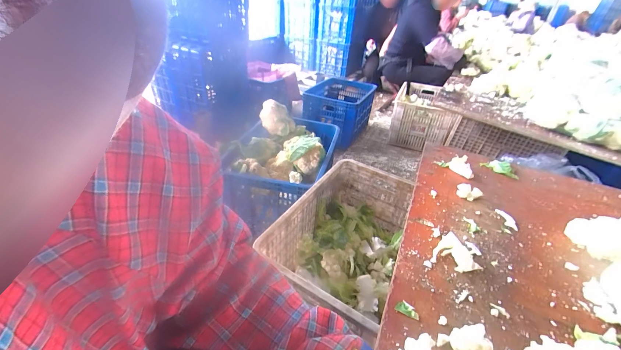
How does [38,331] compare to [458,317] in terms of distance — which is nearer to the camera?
[38,331]

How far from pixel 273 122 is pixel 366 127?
3.064 feet

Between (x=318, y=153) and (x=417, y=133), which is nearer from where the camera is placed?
(x=318, y=153)

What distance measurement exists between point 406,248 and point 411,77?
76.61 inches

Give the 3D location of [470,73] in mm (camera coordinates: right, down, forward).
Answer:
(1210, -767, 2027)

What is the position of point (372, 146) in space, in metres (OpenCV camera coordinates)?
(0.416, -0.190, 1.807)

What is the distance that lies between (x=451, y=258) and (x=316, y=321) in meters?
0.387

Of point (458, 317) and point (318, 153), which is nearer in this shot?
point (458, 317)

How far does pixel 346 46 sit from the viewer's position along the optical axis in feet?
7.551

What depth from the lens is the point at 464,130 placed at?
1492mm

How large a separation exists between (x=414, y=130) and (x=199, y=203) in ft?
5.328

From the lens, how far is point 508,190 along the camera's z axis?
2.544ft

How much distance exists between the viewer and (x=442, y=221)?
2.088 feet

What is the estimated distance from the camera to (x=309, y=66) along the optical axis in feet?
8.760

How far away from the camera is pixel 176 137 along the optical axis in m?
0.225

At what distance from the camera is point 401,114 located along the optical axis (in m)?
1.684

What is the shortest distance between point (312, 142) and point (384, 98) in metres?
1.811

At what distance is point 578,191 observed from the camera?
0.788 metres

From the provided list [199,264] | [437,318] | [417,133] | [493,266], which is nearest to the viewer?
[199,264]

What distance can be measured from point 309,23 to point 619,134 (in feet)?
7.201

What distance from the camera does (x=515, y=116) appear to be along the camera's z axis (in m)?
1.303

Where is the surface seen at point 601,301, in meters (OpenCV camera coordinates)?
(0.511, 0.221, 0.470)

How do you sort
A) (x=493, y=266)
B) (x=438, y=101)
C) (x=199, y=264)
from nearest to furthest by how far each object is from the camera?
(x=199, y=264)
(x=493, y=266)
(x=438, y=101)
